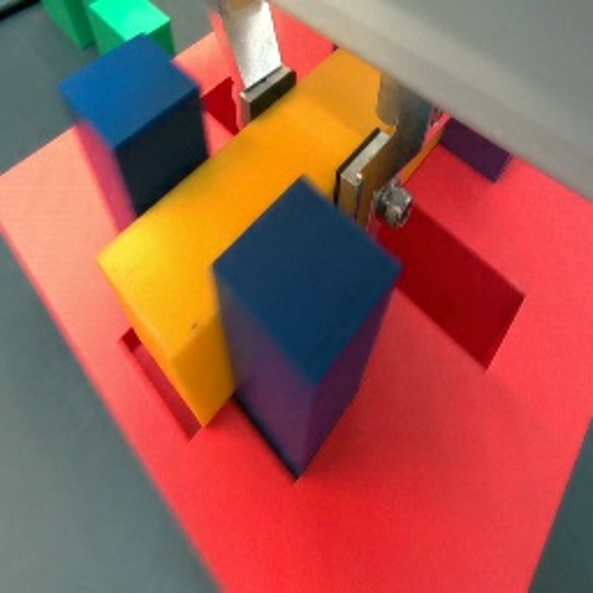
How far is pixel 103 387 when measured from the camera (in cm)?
12.3

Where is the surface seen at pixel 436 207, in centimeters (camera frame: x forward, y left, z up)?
(16.0, -6.5, 3.0)

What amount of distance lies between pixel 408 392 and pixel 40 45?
354 millimetres

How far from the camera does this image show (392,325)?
0.135m

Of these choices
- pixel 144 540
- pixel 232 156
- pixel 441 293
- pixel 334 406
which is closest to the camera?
pixel 334 406

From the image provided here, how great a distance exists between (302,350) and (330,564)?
0.061 m

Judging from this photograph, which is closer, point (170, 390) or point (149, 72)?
point (149, 72)

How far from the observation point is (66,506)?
0.158m

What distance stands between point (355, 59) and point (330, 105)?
0.029 m

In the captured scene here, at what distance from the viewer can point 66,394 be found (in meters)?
0.179

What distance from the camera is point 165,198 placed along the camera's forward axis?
0.115 m

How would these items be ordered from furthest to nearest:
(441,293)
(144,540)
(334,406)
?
(441,293), (144,540), (334,406)

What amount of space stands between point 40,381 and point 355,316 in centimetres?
17.9

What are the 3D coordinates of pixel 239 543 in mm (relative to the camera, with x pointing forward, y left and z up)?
(104, 15, -54)

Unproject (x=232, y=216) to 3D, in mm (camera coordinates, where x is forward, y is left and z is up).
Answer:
(117, 19, 19)

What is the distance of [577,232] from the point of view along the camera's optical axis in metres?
0.155

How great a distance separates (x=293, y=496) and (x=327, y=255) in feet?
0.203

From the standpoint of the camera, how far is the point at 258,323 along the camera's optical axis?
0.072 metres

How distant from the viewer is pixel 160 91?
103 millimetres

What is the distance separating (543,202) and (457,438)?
100 millimetres

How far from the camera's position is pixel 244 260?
0.077 m

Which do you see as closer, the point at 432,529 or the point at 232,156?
the point at 432,529

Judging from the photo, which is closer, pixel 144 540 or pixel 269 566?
pixel 269 566
